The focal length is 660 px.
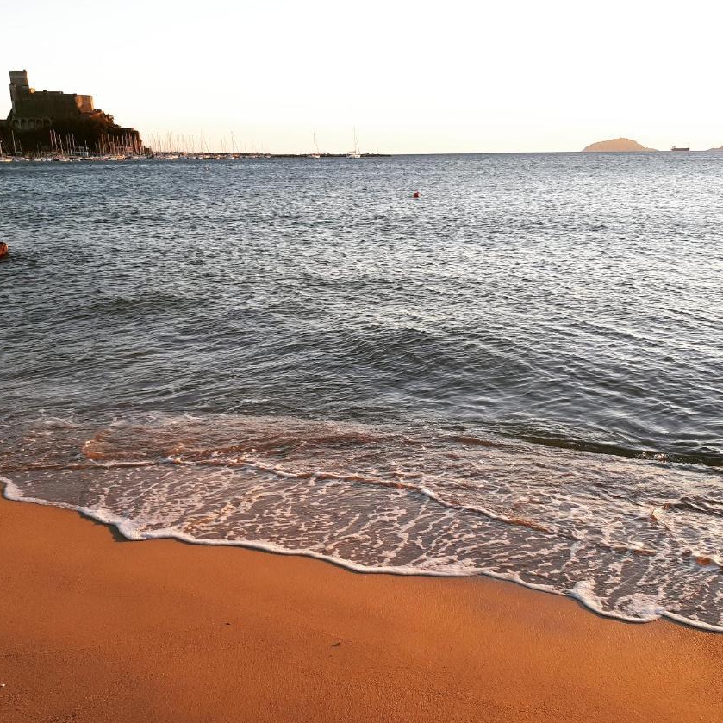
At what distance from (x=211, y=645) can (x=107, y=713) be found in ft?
2.95

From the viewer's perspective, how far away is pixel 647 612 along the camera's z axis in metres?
5.70

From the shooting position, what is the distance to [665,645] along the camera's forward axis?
5.26m

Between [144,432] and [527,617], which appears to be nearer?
[527,617]

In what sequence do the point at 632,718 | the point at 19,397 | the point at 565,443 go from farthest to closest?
the point at 19,397, the point at 565,443, the point at 632,718

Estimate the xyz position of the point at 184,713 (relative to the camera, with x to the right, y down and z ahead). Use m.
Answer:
(-1.17, 2.34, 4.37)

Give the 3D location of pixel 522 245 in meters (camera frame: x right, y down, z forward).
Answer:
(7.45, -5.38, 30.90)

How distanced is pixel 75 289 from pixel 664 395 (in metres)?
17.4

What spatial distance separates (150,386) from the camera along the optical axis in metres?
12.0

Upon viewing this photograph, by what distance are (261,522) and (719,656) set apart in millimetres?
4426

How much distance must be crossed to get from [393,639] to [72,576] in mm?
3012

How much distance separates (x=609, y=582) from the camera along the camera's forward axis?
617 centimetres

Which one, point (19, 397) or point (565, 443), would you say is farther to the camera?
point (19, 397)

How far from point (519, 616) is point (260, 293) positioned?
15.9 metres

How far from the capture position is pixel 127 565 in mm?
6268

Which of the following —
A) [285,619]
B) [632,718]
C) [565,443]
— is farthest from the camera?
[565,443]

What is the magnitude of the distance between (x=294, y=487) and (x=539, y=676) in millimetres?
3953

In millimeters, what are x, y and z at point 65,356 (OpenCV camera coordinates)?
(-6251, -109, 13989)

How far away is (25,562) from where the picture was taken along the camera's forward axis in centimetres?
627

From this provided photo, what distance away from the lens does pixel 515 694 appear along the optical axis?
465cm

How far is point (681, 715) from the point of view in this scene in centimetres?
447

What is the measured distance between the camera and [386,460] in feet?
29.2

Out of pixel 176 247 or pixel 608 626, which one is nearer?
pixel 608 626
